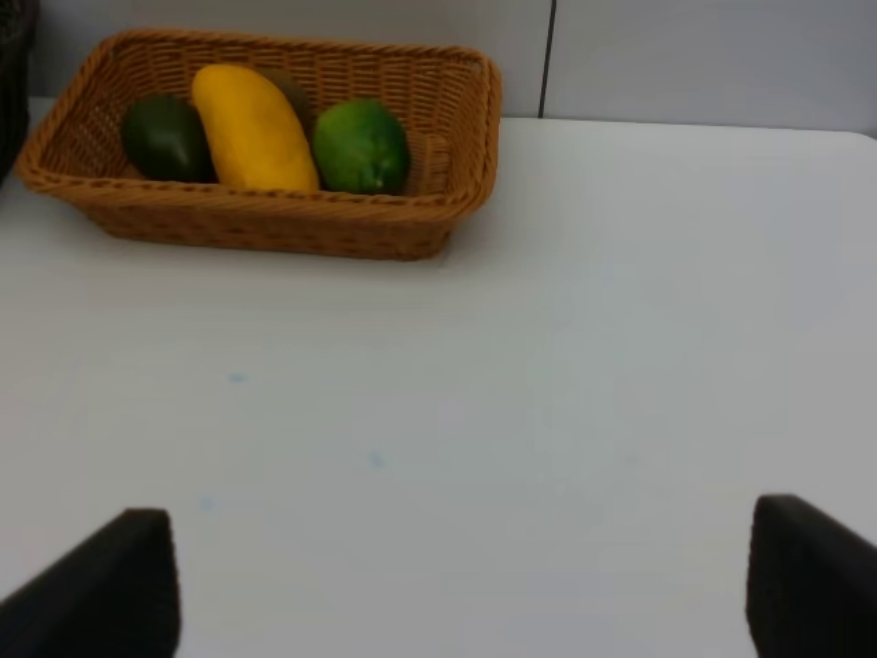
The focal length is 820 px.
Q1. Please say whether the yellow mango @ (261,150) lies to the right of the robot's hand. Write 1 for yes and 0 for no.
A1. 0

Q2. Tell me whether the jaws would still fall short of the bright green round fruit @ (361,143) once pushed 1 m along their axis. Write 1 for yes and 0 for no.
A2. 0

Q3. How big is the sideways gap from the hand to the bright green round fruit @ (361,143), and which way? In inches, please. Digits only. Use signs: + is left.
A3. 2.0

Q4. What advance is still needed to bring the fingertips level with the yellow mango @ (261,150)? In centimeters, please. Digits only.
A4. 42.2

